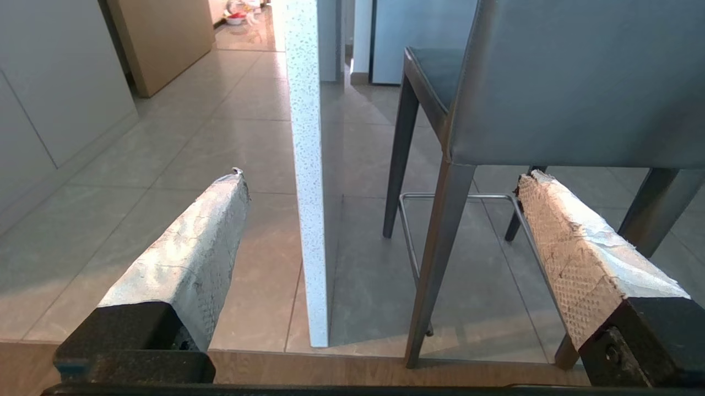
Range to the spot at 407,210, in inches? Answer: 47.9 inches
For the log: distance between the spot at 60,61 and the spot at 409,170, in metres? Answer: 1.318 metres
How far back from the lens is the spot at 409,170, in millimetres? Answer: 1439 millimetres
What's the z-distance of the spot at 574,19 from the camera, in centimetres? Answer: 35.5 centimetres
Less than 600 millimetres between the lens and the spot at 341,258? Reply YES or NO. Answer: NO
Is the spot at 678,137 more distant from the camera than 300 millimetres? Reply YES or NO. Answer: YES
